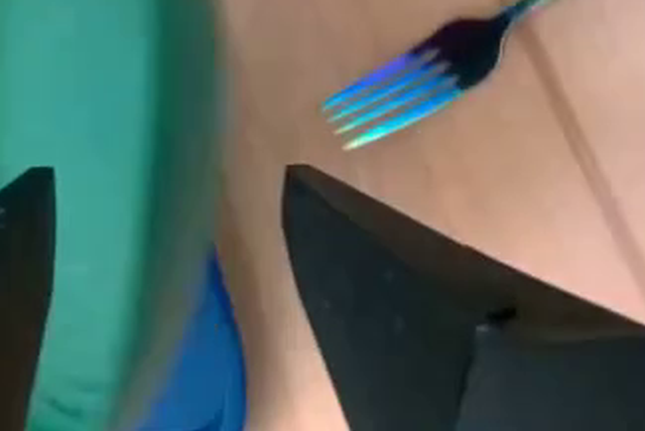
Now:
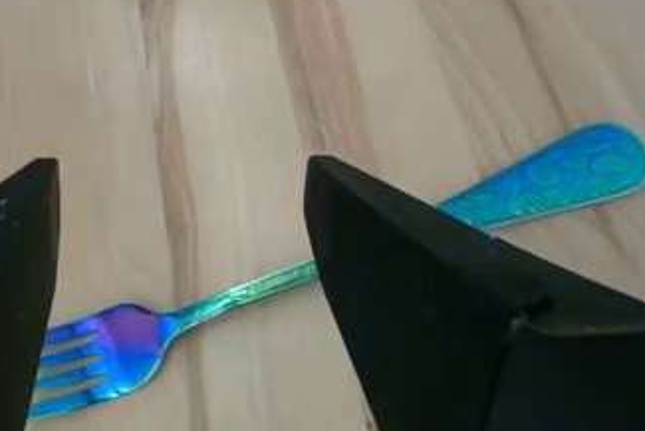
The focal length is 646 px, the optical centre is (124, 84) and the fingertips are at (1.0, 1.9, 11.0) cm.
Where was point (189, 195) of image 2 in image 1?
out of view
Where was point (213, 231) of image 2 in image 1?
out of view
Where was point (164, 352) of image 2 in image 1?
[502, 45]
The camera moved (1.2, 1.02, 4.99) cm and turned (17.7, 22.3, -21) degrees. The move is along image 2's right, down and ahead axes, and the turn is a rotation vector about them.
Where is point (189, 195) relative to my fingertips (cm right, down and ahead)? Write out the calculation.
Match in image 1: out of view, so can't triangulate
Estimated depth ≈ 21.0 cm
Right of the camera = (x − centre x) × depth ÷ focal length = (189 − 124) × 21.0 ÷ 646 = 2.1 cm
Down from the camera = (y − centre y) × depth ÷ focal length = (195 − 84) × 21.0 ÷ 646 = 3.6 cm
Offset = (right, down, depth) − fingertips = (2.1, 3.6, 21.0) − (1.0, 1.9, 11.0) = (1.1, 1.7, 10.0) cm
Would closing now pinch that exact spot? no
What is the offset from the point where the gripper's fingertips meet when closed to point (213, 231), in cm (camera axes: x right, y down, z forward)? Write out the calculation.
Match in image 1: out of view, so can't triangulate
Estimated depth ≈ 20.2 cm
Right of the camera = (x − centre x) × depth ÷ focal length = (213 − 124) × 20.2 ÷ 646 = 2.8 cm
Down from the camera = (y − centre y) × depth ÷ focal length = (231 − 84) × 20.2 ÷ 646 = 4.6 cm
Offset = (right, down, depth) − fingertips = (2.8, 4.6, 20.2) − (1.0, 1.9, 11.0) = (1.8, 2.7, 9.2) cm
Would closing now pinch that exact spot? no
